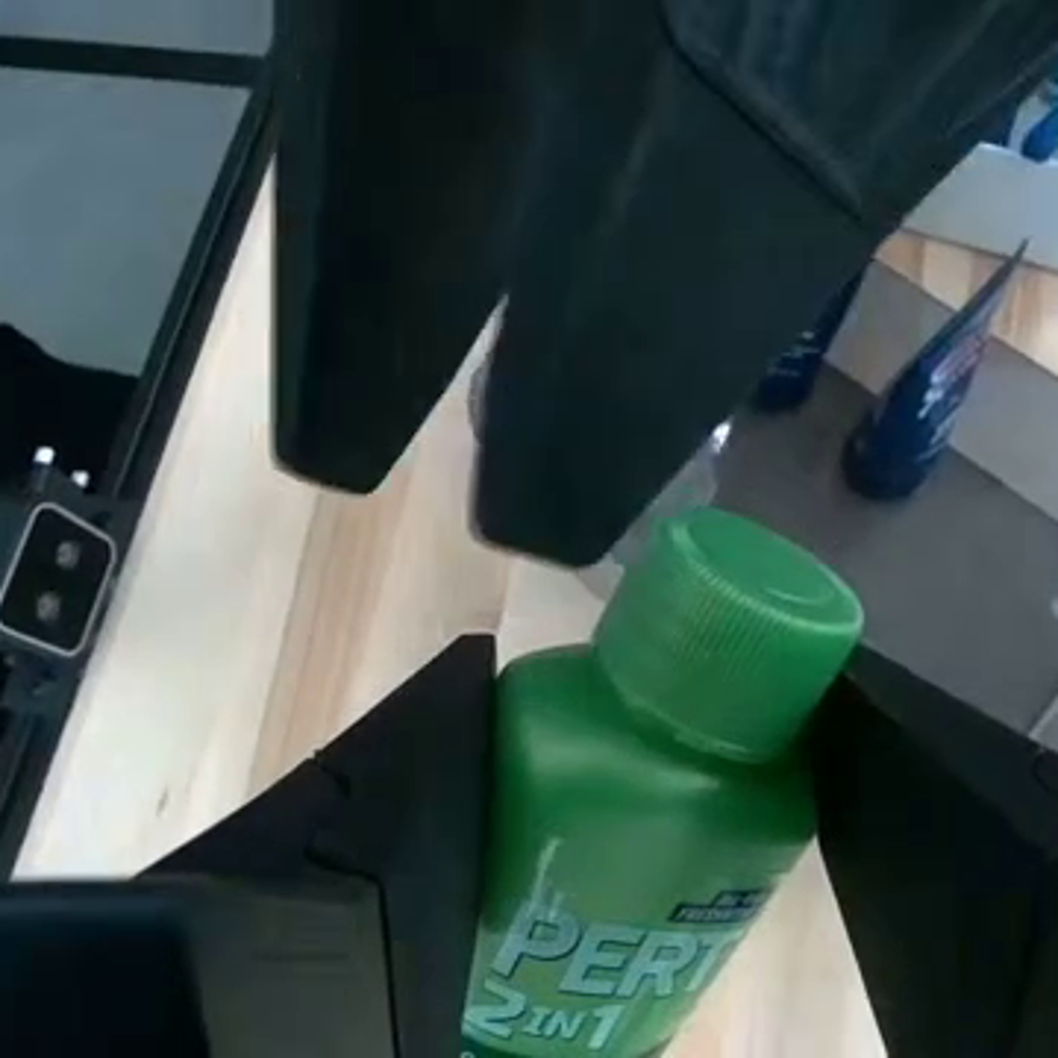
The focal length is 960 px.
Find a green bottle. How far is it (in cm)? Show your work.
Position in the image: (653, 789)
Endpoints: (495, 761), (810, 835)
Apparent size = √((810 - 495)² + (835 - 761)²) = 324 px
True size ≈ 3.2 cm
Depth = focal length × true size / apparent size = 960 × 3.2 / 324 = 9.5 cm
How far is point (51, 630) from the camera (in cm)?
30.6
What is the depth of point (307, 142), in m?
0.096
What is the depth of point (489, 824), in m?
0.093
